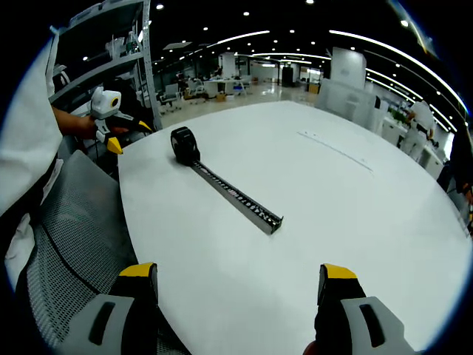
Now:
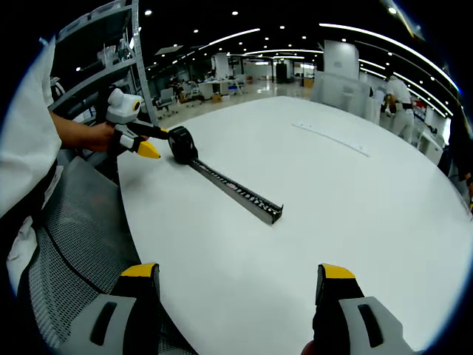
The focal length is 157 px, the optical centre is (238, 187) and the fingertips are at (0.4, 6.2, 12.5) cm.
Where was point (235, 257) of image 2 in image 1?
[233, 264]
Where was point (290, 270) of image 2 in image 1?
[286, 280]
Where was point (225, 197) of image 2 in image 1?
[225, 202]
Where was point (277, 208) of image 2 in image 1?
[277, 218]
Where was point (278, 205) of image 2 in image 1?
[278, 216]
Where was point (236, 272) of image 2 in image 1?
[233, 279]
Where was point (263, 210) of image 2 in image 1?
[263, 220]
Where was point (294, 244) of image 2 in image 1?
[291, 255]
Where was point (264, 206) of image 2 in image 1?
[264, 216]
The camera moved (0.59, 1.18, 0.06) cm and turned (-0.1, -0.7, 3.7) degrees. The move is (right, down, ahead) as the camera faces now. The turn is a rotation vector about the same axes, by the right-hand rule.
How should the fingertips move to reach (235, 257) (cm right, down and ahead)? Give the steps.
Same point in image 1: (233, 264)
Lens distortion: small
Without the rotation = (233, 264) rotated by (0.1, 0.7, -3.7) degrees = (240, 264)
Parallax in y = 264 − 257 = 7 px, too small to triangulate
Depth ≈ 18.4 cm
Right of the camera ≈ -0.4 cm
Down from the camera ≈ 8.7 cm
Offset = (right, down, depth) − fingertips = (-0.4, 8.7, 18.4) − (0.4, 6.2, 12.5) = (-0.8, 2.5, 5.9) cm
Would the fingertips close on that exact spot? no
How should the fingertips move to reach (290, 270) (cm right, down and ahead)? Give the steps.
Same point in image 1: (286, 280)
Lens distortion: too large to triangulate
Depth ≈ 16.2 cm
Right of the camera ≈ 6.1 cm
Down from the camera ≈ 9.9 cm
Offset = (right, down, depth) − fingertips = (6.1, 9.9, 16.2) − (0.4, 6.2, 12.5) = (5.7, 3.7, 3.7) cm
Would the fingertips close on that exact spot? no
